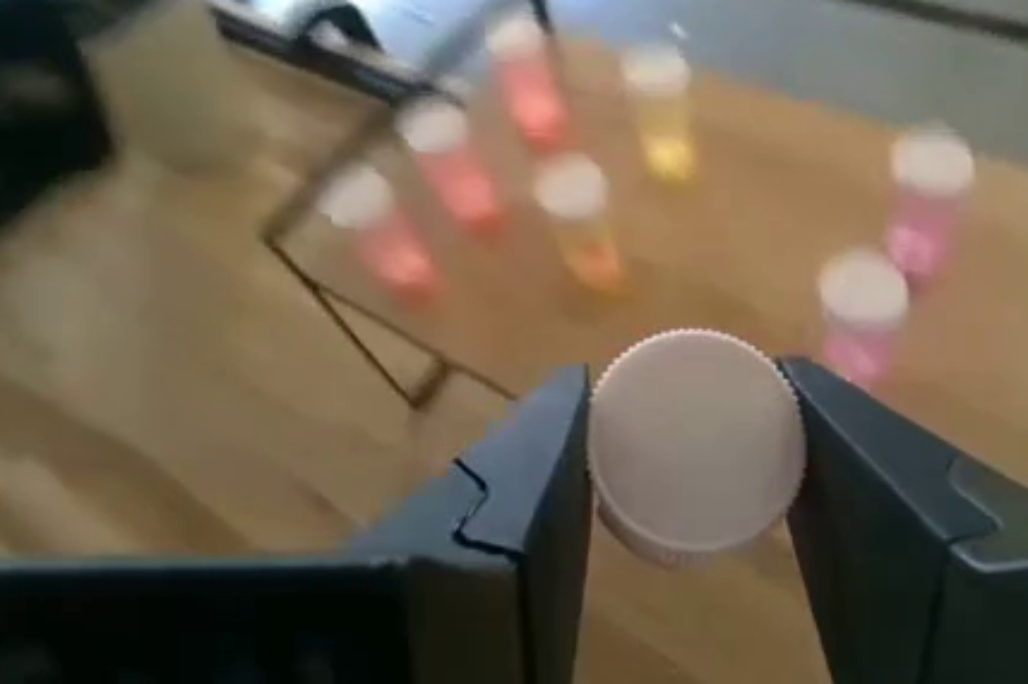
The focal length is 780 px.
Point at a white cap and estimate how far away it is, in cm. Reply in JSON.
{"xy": [865, 294], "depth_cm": 24.7}
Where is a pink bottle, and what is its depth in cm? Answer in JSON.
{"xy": [928, 157], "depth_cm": 27.4}
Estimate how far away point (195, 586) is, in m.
0.03
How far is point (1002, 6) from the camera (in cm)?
185.2
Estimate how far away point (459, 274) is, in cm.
36.0
